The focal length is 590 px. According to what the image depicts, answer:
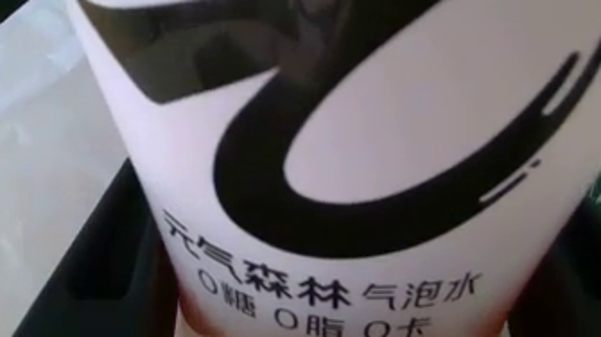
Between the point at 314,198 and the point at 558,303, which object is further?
the point at 558,303

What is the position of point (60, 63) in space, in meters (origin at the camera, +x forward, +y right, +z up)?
(0.173, -0.072, 0.031)

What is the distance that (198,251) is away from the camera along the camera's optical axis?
0.247ft

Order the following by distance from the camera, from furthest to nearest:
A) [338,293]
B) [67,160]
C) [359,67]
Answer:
[67,160] → [338,293] → [359,67]

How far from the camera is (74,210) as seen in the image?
168mm

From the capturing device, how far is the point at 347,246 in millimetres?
65

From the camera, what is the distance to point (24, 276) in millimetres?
154

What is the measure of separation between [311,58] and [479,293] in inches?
1.68

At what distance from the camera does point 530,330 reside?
0.093 meters

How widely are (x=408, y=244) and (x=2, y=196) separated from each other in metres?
0.131

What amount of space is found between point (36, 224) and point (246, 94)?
0.419ft

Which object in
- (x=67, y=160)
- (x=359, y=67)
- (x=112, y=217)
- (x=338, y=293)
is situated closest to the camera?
(x=359, y=67)

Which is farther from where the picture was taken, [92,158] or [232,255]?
[92,158]

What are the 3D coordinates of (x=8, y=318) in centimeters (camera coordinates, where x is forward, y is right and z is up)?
(15.1, -7.5, -3.9)

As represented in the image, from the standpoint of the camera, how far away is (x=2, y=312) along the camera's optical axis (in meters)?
0.151

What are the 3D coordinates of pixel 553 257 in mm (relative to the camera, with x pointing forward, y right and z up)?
(88, 38, -13)

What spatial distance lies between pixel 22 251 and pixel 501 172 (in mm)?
137

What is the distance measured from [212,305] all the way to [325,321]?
0.057ft

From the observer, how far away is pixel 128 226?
94 millimetres

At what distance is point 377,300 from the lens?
7.2 centimetres

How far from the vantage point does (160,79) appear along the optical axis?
0.186ft

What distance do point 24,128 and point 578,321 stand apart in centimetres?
14.8

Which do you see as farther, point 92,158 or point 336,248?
point 92,158
